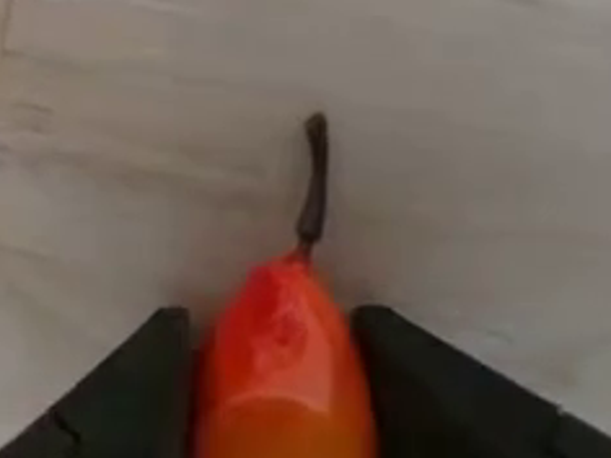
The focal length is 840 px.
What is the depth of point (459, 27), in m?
0.094
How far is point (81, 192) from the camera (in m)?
0.106
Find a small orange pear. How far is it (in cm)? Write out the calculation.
Pixel: (280, 423)
Endpoints: (205, 346), (353, 346)
Apparent span = 353 - 205 = 148 px
True span ≈ 1.7 cm
Depth = focal length × true span / apparent span = 840 × 1.7 / 148 = 9.6 cm
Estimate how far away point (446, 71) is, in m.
0.096
